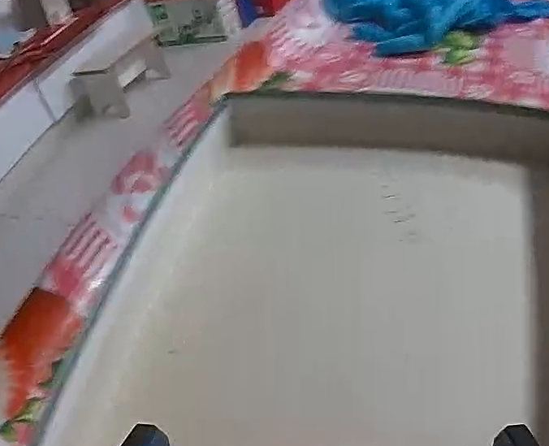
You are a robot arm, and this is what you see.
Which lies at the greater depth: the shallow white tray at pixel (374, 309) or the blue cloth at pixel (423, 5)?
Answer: The blue cloth.
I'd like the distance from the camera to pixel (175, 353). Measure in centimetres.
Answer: 22.1 cm.
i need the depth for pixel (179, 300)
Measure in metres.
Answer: 0.243 m.
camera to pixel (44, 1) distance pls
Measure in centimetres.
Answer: 154.2 cm.
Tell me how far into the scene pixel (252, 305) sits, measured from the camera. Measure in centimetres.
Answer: 23.2 cm.
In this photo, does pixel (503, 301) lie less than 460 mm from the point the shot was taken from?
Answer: Yes.
